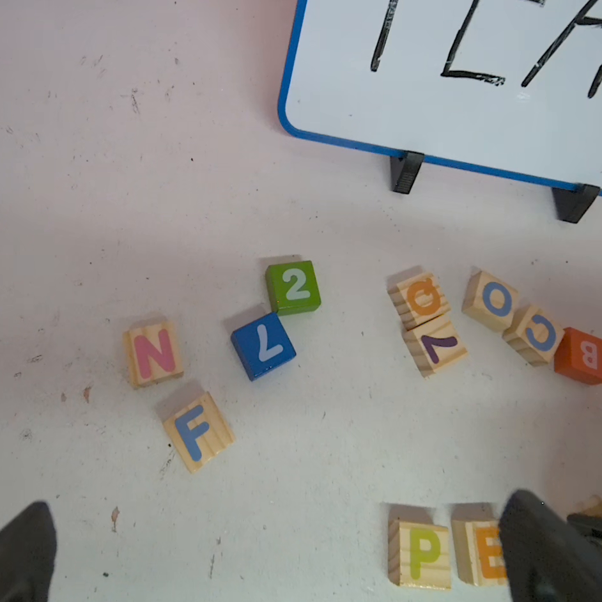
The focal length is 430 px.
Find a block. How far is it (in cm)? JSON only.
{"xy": [418, 544], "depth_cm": 23.6}
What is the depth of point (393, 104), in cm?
30.0
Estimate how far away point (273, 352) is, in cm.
25.6
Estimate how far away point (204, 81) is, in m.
0.335
